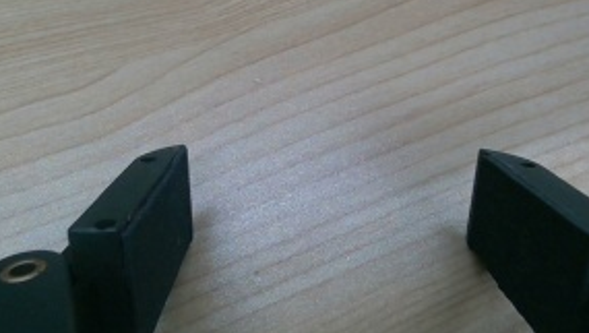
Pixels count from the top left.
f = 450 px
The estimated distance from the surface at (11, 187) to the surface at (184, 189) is 57 mm.
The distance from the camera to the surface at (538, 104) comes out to 127 mm.
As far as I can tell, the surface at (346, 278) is 104 mm from the camera.
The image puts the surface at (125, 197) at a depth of 71 mm.
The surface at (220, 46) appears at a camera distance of 135 mm.
